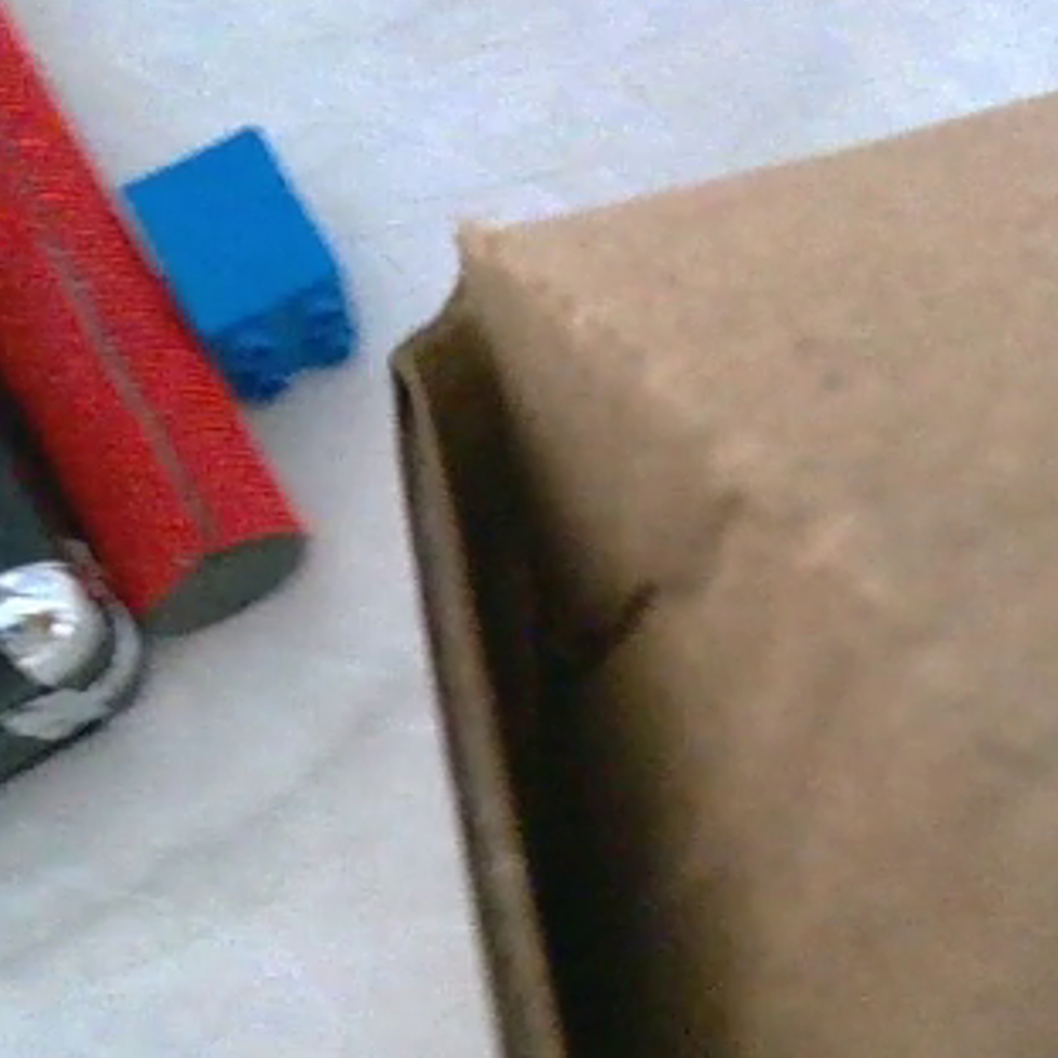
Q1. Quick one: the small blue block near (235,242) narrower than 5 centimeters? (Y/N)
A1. Y

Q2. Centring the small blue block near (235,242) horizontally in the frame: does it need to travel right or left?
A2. Right

